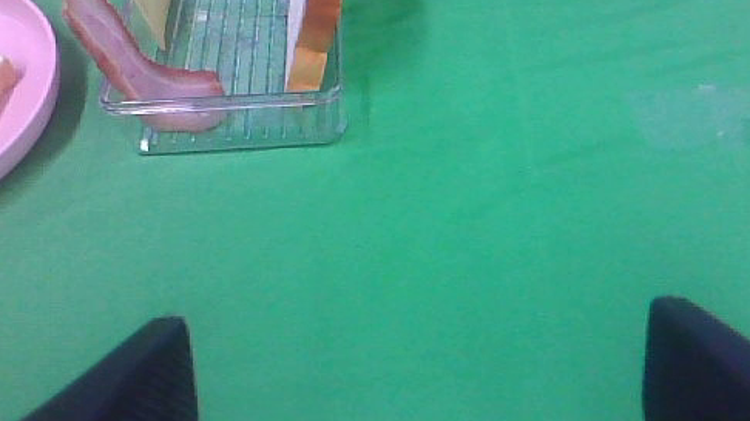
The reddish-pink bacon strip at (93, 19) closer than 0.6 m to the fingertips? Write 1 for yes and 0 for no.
1
